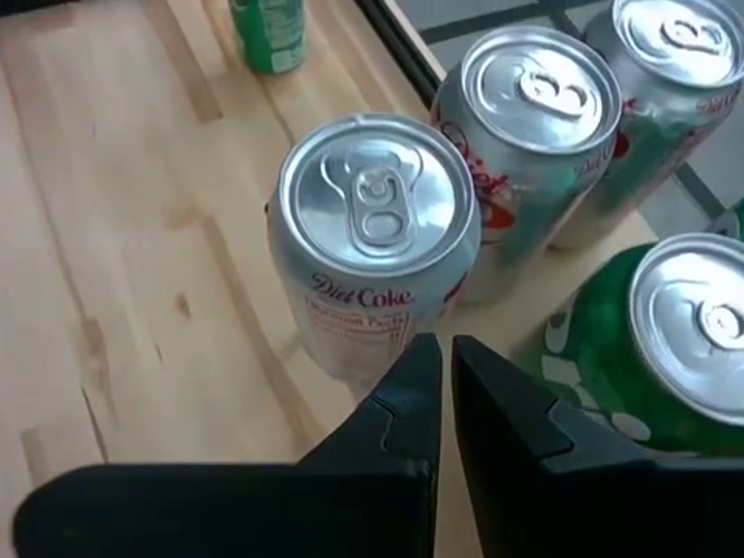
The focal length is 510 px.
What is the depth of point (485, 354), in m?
0.093
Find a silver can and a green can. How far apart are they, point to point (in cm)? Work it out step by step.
Silver can: at (371, 214), depth ≈ 13.7 cm
Green can: at (678, 347), depth ≈ 13.0 cm
Difference in the image plane ≈ 8.8 cm
Depth difference = 13.7 - 13.0 = 0.7 cm
Distance = √(difference in the image plane² + depth difference²) = √(8.8² + 0.7²) = 8.8 cm
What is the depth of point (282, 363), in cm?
38.5
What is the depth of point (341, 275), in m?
0.133
